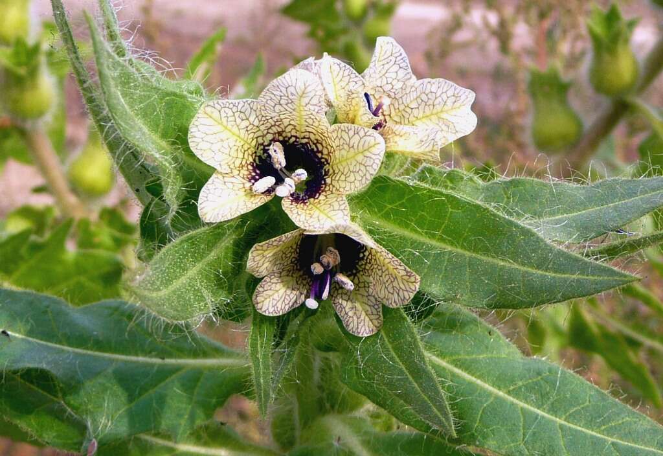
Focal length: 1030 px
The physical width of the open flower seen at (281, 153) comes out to 1.0 in.
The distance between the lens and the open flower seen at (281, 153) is 5.6 in.
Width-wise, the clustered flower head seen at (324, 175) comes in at 1.6 in.
